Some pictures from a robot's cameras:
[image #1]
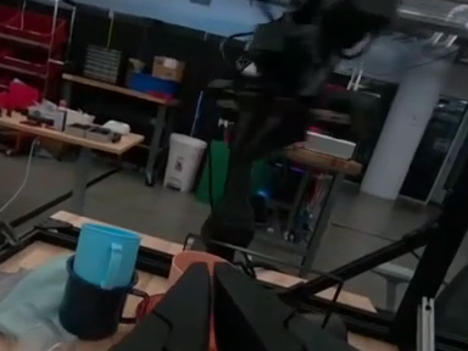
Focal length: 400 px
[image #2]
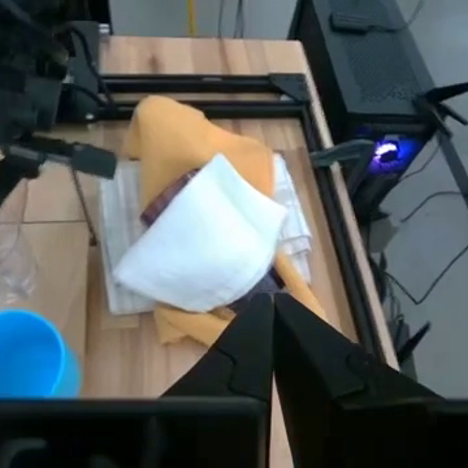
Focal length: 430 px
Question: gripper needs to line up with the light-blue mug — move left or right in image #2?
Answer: Left.

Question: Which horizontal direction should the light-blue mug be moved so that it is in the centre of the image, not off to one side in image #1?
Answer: Right.

